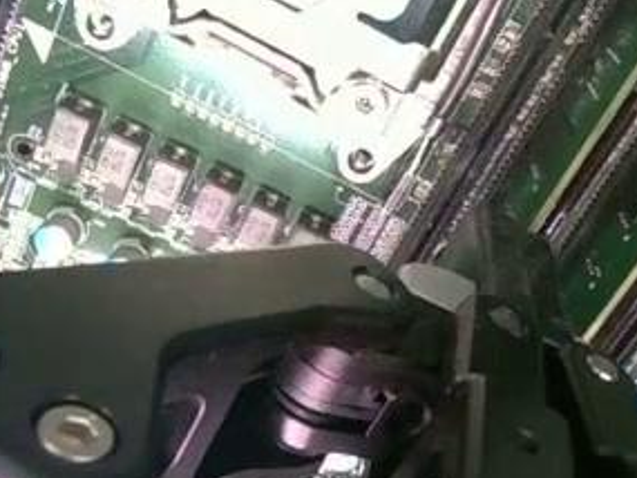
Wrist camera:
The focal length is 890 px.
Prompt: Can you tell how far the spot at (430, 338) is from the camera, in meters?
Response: About 0.121 meters from the camera.

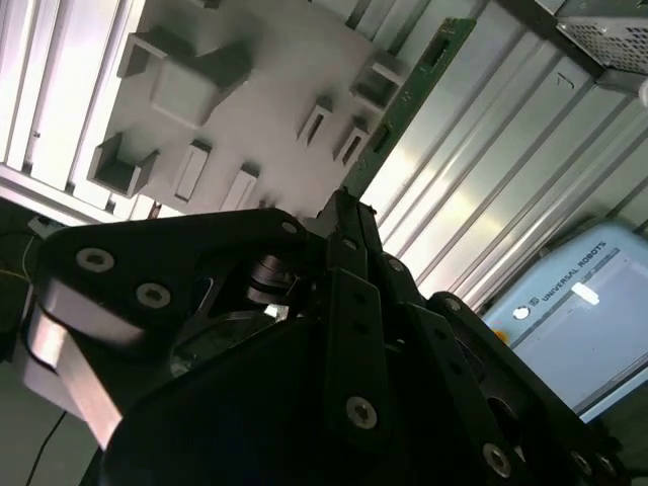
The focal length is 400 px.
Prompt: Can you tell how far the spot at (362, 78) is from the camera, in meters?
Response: About 0.327 meters from the camera.

